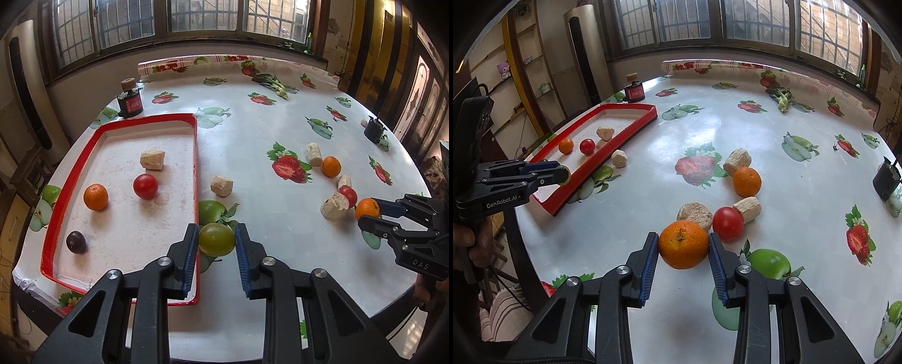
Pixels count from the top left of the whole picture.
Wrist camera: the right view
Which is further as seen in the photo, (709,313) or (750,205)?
(750,205)

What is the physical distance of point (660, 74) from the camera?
4.670 ft

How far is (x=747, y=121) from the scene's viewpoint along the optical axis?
0.314 meters

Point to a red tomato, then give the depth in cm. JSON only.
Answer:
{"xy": [728, 223], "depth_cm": 15.2}

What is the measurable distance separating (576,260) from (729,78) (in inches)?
26.71

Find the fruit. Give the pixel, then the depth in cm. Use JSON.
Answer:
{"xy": [684, 246], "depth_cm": 10.1}

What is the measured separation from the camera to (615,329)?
4.1cm

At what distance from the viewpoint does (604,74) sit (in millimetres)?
1493

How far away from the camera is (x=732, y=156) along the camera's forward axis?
213 mm

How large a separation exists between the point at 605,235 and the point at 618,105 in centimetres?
35.0

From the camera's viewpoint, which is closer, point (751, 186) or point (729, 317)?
point (729, 317)

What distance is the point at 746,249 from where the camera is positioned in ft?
0.520

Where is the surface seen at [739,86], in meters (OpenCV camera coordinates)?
(0.193, -0.359, 0.480)

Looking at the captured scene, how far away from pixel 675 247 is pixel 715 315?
0.084 meters

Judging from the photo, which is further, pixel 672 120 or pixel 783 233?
pixel 672 120

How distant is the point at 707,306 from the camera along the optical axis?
12.8 centimetres

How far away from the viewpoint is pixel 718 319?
119mm

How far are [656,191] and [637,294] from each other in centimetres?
16.3

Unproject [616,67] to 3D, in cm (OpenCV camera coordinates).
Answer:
(-78.3, -151.4, 156.7)
